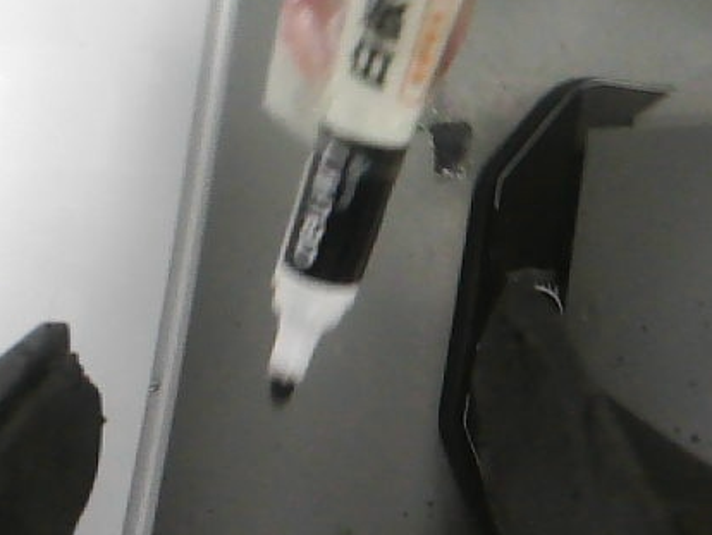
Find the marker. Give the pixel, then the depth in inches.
[363, 148], 5.3 in
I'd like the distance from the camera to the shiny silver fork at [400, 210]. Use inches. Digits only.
Not in this picture.
